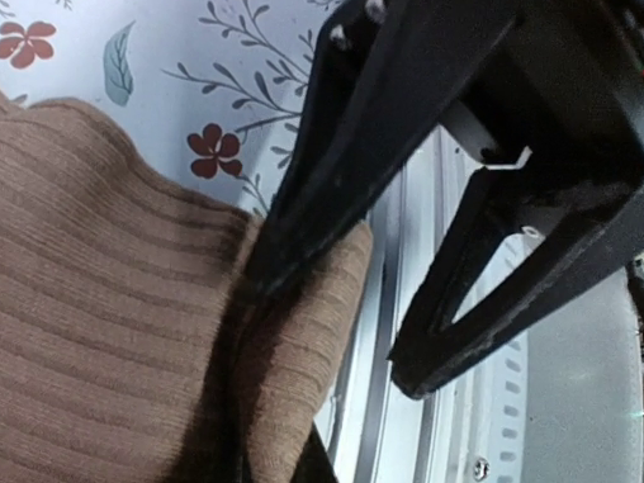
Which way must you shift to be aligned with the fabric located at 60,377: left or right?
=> From what I can see, left.
